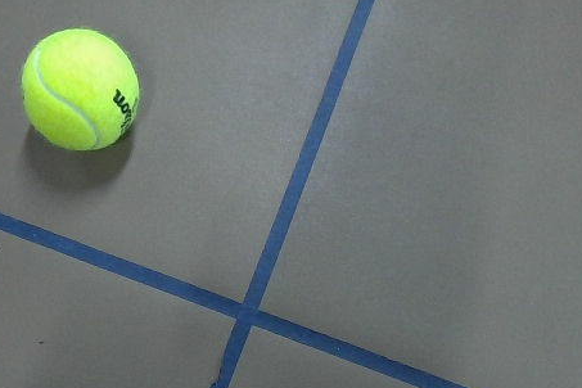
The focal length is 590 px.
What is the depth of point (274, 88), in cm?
38.5
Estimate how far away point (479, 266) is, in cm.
36.7
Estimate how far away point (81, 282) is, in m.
0.36
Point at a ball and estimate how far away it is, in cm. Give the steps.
Position in the image: (79, 81)
Endpoints: (80, 28), (80, 149)
Span in pixels = 149 − 28 = 121 px
Real span ≈ 6.6 cm
Distance = focal length × real span ÷ span in pixels = 590 × 6.6 ÷ 121 = 32.2 cm
